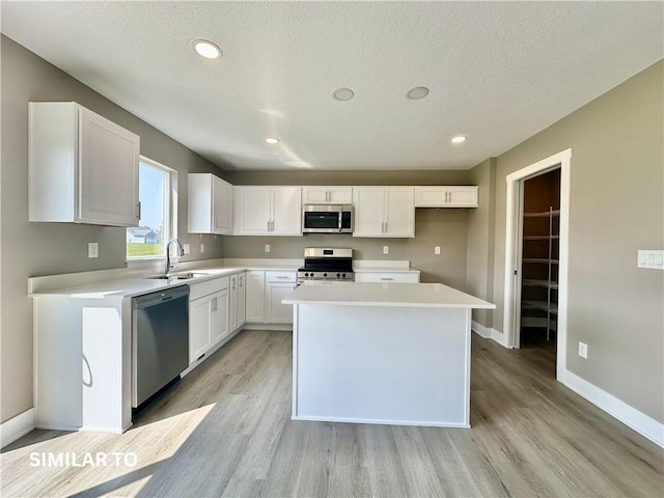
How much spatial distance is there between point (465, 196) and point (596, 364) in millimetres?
2573

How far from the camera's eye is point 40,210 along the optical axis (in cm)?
179

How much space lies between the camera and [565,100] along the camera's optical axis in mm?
2258

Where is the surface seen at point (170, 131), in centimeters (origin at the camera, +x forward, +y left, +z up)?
(302, 174, 127)

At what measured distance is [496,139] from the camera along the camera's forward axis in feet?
10.2

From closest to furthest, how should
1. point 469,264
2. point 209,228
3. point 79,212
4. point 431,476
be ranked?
point 431,476, point 79,212, point 209,228, point 469,264

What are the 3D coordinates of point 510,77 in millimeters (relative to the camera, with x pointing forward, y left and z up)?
(1950, -1244, 1194)

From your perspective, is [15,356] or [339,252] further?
[339,252]

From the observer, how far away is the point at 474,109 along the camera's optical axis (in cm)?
242

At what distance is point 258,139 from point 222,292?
71.3 inches

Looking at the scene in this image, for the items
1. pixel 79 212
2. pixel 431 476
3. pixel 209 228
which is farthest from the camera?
pixel 209 228

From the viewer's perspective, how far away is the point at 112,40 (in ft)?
5.45

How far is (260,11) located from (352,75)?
0.72m

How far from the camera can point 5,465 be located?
60.2 inches

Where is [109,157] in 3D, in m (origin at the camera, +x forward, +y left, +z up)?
(2.04, 1.61, 0.67)

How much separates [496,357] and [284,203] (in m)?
3.38

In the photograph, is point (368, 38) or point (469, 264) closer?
point (368, 38)

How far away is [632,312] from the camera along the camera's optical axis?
1951mm

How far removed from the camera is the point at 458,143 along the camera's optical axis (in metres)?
3.26

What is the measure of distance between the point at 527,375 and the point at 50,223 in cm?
412

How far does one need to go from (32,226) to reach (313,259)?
3.16 metres

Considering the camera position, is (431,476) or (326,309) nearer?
(431,476)

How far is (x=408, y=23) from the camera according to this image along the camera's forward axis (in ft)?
4.93
